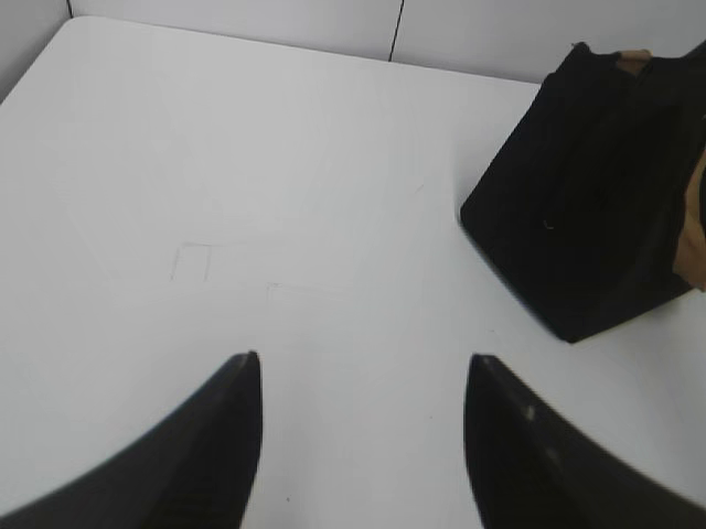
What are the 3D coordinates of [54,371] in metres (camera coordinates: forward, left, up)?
(0.365, 0.201, -0.082)

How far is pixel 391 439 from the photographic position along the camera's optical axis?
36.5 centimetres

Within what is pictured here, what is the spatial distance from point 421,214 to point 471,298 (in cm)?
10.5

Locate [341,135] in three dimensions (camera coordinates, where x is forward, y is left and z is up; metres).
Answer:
(0.590, 0.016, 0.124)

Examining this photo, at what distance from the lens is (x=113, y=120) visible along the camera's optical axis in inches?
21.64

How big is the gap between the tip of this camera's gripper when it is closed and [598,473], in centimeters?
5.5

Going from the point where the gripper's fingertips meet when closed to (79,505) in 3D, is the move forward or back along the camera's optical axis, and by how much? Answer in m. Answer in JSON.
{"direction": "back", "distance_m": 0.054}

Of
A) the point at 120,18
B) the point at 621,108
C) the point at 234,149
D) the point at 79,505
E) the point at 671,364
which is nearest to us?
the point at 79,505

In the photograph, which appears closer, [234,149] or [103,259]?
[103,259]

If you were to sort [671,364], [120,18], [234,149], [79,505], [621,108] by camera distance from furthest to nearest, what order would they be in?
[120,18], [234,149], [671,364], [621,108], [79,505]

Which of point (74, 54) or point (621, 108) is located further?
point (74, 54)

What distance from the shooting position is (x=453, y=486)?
35.0cm

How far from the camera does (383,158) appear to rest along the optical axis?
1.884 feet

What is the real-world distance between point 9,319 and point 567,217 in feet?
1.34

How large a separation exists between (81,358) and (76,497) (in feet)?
1.13

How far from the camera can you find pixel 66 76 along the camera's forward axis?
59.2cm

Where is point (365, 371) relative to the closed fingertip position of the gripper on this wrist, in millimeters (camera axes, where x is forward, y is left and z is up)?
(277, -5, -58)

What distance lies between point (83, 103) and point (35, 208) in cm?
15.8

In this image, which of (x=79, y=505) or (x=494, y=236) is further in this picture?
(x=494, y=236)

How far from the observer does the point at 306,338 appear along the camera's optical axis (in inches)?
16.07

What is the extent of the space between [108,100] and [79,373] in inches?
12.70

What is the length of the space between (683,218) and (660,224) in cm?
1.6

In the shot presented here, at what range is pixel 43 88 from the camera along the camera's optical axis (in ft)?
1.88

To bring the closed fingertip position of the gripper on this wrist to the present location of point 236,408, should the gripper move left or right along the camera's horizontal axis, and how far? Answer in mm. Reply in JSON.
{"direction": "left", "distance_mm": 24}

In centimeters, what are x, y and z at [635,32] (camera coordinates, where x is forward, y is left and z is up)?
(64.9, -33.2, 25.7)

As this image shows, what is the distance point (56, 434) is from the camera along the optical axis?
0.34 metres

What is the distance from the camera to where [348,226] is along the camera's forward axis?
49.6 centimetres
